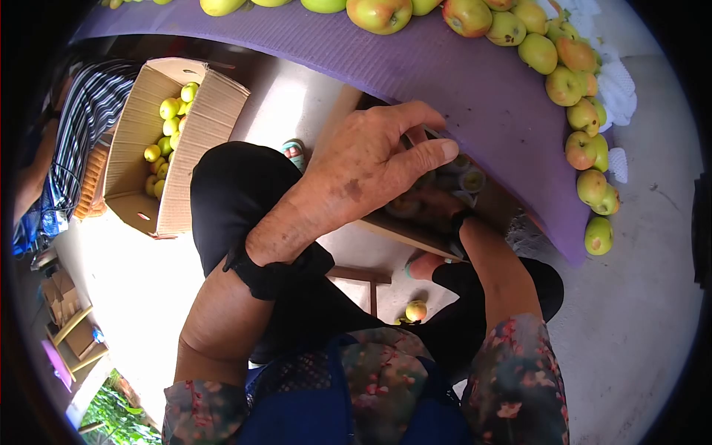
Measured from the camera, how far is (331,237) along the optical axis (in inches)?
25.93

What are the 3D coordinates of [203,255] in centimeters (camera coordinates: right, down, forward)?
(-16.6, 2.7, 19.4)

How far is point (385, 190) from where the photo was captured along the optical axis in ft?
0.468

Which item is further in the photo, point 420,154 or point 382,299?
point 382,299

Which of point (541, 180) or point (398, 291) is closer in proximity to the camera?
point (541, 180)

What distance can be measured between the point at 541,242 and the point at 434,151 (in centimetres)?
54.7

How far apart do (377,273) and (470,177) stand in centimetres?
39.8

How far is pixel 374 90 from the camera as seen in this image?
195 mm

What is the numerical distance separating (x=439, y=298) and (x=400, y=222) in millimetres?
360

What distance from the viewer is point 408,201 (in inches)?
20.10

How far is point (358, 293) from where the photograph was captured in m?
0.729

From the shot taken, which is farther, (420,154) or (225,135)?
(225,135)

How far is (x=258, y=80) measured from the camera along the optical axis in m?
0.524

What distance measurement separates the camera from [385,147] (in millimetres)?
138

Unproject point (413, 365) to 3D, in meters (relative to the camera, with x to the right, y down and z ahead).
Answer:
(0.058, 0.155, 0.225)

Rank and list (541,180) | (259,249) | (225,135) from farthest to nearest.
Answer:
(225,135) > (541,180) > (259,249)

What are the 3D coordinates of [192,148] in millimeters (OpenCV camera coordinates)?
(-370, -177, 371)

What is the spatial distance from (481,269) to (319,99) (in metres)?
0.600

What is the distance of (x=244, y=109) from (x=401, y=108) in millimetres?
619

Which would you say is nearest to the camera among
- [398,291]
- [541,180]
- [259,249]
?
[259,249]

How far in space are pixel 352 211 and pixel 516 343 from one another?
0.671 feet

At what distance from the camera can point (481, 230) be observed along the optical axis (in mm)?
334

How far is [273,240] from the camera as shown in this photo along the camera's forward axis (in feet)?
0.474
